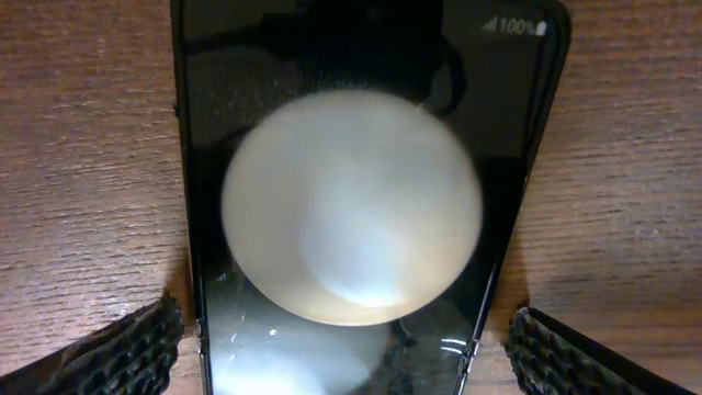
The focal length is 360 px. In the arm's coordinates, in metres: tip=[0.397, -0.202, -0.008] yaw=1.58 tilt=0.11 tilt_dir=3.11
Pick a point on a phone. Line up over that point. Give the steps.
Phone: pixel (462, 55)
Going straight down, the gripper lands at: (348, 324)
Offset right in the picture ≈ 0.023 m
Offset up in the picture ≈ 0.068 m
Picture right, in the arm's axes = (cos(yaw), sin(yaw)) = (cos(1.58), sin(1.58)) = (-0.009, 1.000)
Picture up, in the arm's axes = (-sin(yaw), cos(yaw)) = (-1.000, -0.009)
Move = offset right * picture right + offset up * picture up = 0.023 * (-0.009, 1.000) + 0.068 * (-1.000, -0.009) = (-0.068, 0.022) m
Goal = tip + move = (0.397, -0.202) + (-0.068, 0.022) = (0.329, -0.180) m
Length of the move = sqrt((-0.068)^2 + 0.022^2) = 0.071 m
Lined up already (within 0.02 m)? 0.071 >= 0.02, so no
